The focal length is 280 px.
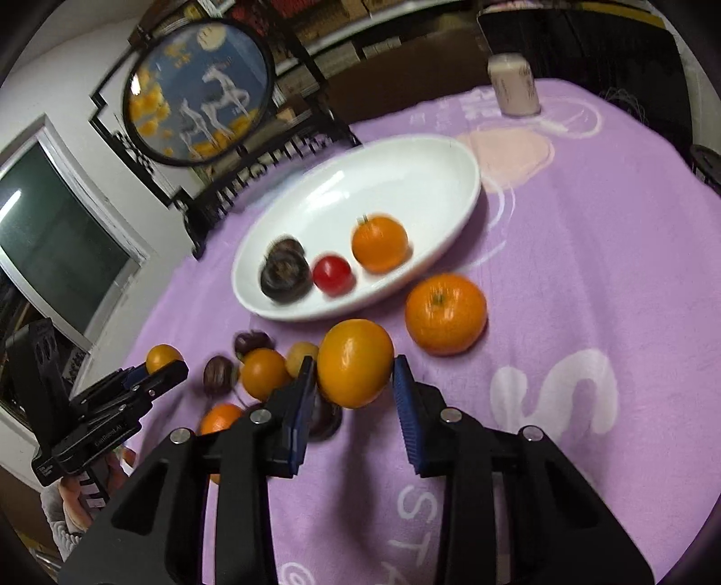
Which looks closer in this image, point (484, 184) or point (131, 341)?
point (484, 184)

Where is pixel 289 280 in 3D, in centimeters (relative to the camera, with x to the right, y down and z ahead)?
(-5.4, -1.0, 21.7)

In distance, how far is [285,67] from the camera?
88.5 cm

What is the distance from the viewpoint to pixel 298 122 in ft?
1.424

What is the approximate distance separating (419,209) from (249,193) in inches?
16.44

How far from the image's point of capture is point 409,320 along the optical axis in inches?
5.72

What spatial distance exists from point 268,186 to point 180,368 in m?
0.443

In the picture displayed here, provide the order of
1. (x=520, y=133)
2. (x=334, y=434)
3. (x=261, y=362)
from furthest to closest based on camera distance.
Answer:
1. (x=520, y=133)
2. (x=261, y=362)
3. (x=334, y=434)

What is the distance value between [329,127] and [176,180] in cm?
122.5

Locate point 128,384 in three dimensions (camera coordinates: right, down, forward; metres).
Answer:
(-0.200, 0.079, 0.171)

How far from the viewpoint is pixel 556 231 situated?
15.3 centimetres

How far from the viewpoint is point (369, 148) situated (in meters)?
0.318

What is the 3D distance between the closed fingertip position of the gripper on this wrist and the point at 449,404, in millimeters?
51

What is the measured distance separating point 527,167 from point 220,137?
0.496 m

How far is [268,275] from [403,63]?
1045 millimetres

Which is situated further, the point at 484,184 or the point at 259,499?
the point at 484,184

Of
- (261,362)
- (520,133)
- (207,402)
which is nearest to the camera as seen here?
(261,362)

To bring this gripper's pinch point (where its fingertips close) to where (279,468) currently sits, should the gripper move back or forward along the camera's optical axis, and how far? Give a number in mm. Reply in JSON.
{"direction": "back", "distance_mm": 67}

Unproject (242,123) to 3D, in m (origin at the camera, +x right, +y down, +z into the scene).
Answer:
(-0.210, -0.312, 0.408)

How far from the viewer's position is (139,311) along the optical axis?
1.029 meters

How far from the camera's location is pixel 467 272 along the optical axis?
0.579 feet

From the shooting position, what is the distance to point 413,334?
143 mm

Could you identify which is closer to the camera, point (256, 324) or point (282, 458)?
point (282, 458)

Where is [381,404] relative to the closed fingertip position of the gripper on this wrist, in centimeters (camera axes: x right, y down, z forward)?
(1.3, 2.6, 1.9)

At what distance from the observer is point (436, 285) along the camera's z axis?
0.141 meters

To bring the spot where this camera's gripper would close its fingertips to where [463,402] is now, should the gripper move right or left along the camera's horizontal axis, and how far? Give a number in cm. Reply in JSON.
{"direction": "right", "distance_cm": 5.3}

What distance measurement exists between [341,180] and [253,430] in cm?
32.3
